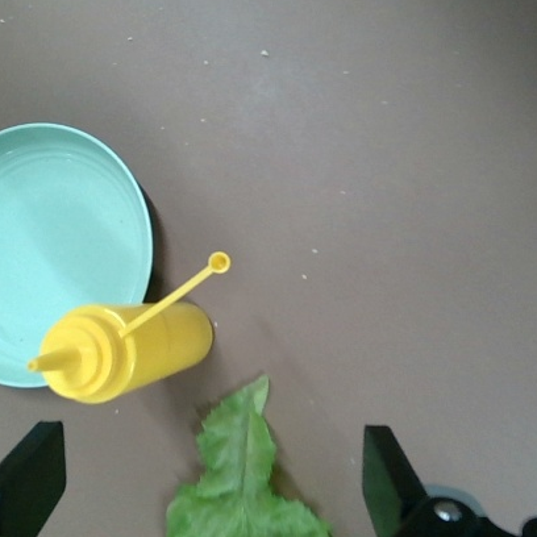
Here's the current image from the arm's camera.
**How far does the TCP still need to travel forward to reach the level of the mint-green plate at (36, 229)?**
Around 24.8 cm

**how should u move the fingers to reach the yellow squeeze bottle (side, height, depth)**
5.5 cm left / 0.7 cm up / 6.9 cm forward

**What's the vertical misalignment between the gripper heading and the green lettuce leaf, seen in the wrist cam?**
14.5 cm down

**sideways + vertical offset from gripper axis to the mint-green plate**
15.8 cm left / 4.9 cm up

